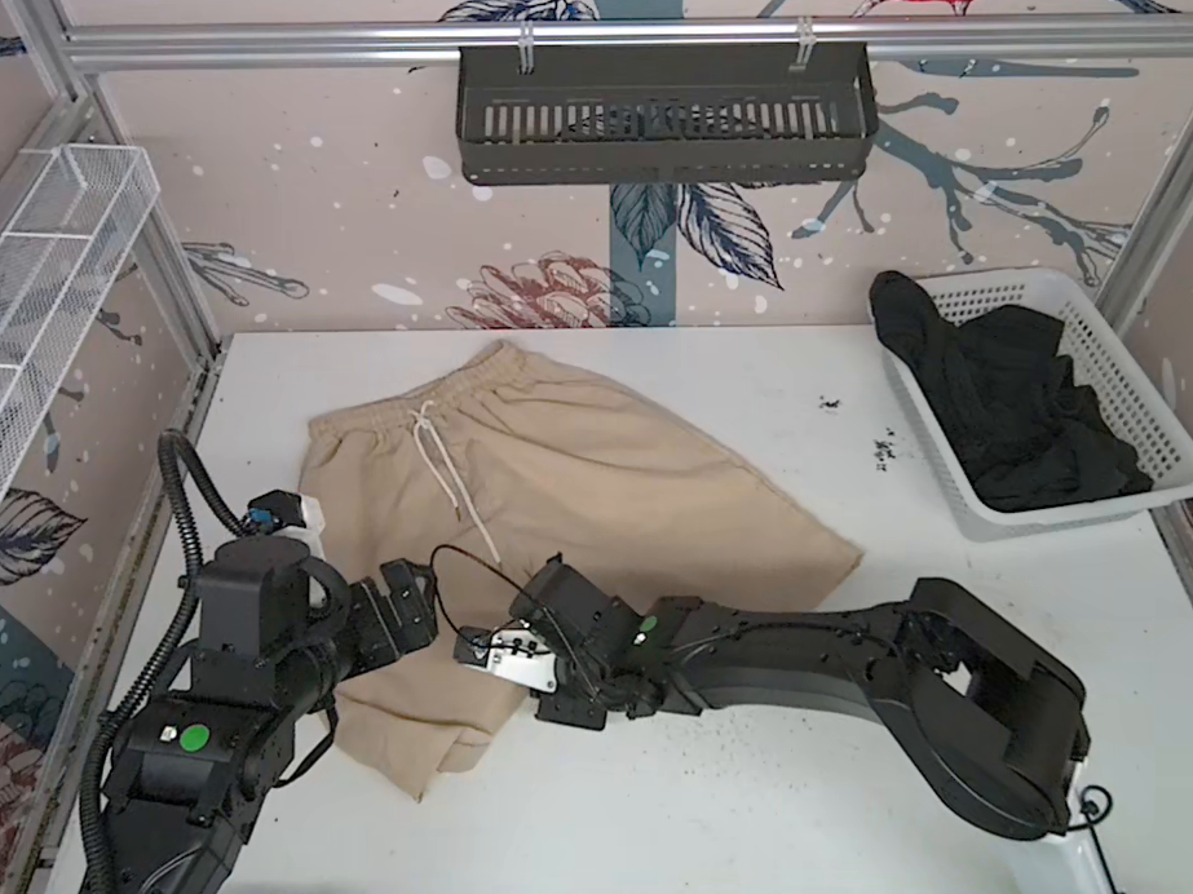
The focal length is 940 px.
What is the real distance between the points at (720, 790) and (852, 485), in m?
0.382
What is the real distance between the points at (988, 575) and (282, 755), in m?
0.751
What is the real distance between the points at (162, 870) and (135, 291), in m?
0.832
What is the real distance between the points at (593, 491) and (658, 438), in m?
0.110
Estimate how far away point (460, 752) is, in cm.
83.2
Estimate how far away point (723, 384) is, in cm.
120.0
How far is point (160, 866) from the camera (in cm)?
47.1
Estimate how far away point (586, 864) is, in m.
0.832
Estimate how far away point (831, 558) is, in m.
0.999
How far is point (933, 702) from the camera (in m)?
0.512
